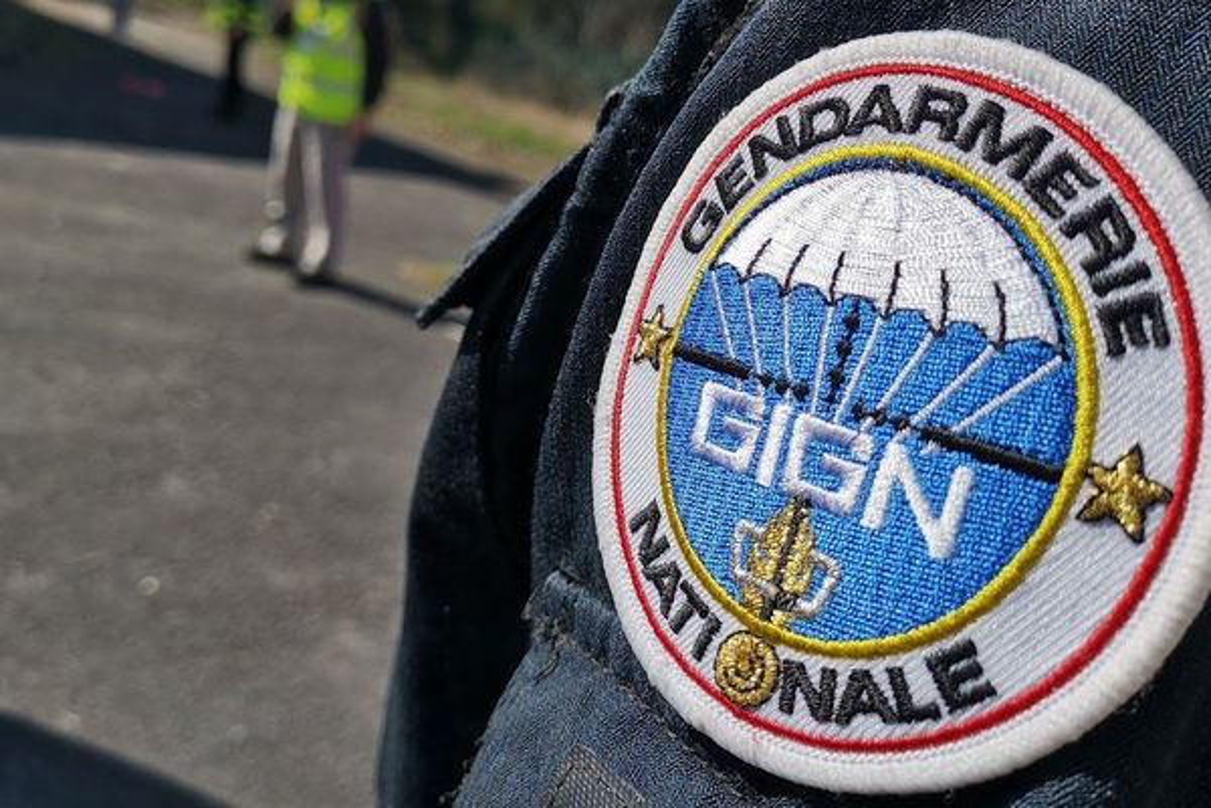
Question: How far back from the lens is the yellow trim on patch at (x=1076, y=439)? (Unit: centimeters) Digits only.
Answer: 27.0

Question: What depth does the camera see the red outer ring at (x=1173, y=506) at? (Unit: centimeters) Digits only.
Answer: 26.6

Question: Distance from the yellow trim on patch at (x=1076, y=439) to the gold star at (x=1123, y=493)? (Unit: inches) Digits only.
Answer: 0.3

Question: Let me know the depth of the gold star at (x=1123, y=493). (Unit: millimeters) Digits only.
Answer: 268

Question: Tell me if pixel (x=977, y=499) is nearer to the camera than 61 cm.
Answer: yep

